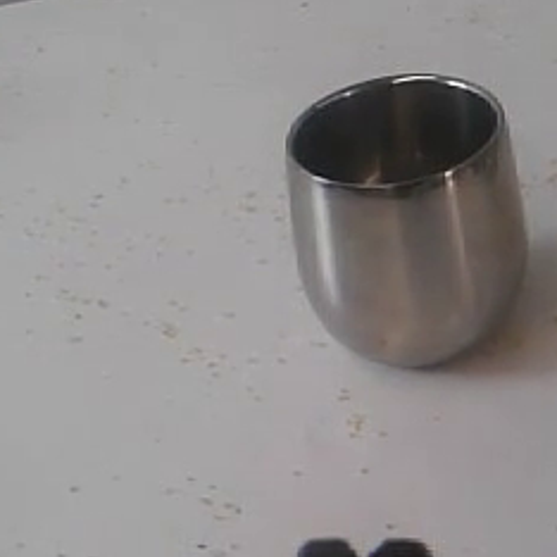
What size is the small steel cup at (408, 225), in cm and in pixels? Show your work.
True size ≈ 9.4 cm
Opposite edges: (388, 79), (428, 365)
Size in pixels = sqrt((428 - 388)^2 + (365 - 79)^2) = 289 px
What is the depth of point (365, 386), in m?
0.372
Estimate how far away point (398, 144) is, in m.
0.389
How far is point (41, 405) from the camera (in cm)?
39.0
